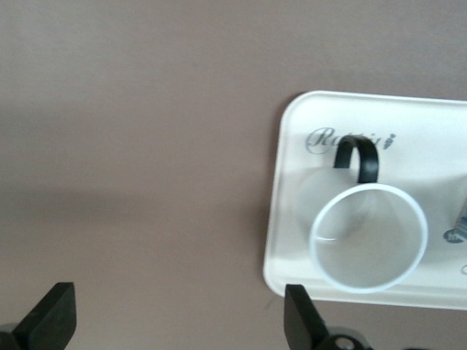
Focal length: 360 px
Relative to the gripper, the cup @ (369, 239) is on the right.
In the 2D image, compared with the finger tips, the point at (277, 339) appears lower.
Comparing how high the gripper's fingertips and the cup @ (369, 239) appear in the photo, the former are lower.
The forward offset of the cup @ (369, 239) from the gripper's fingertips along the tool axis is 18 centimetres.
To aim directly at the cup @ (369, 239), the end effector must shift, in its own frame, down.
